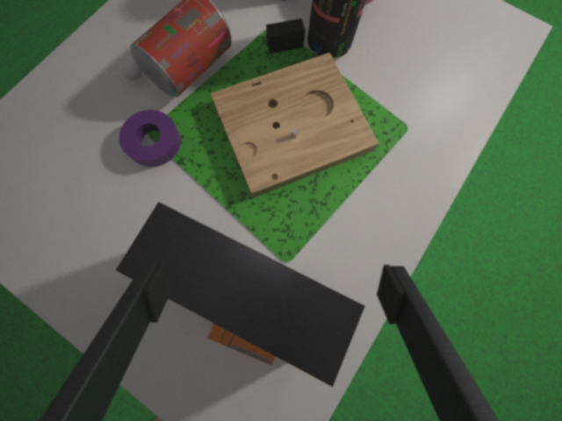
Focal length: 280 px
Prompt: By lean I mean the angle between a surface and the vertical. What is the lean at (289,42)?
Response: 0 deg

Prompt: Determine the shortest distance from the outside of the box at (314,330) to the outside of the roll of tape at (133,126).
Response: 95 mm

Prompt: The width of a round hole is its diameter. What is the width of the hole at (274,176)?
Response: 8 mm

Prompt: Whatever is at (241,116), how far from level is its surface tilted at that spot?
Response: 0 deg

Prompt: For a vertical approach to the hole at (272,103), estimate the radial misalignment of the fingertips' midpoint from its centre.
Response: 223 mm

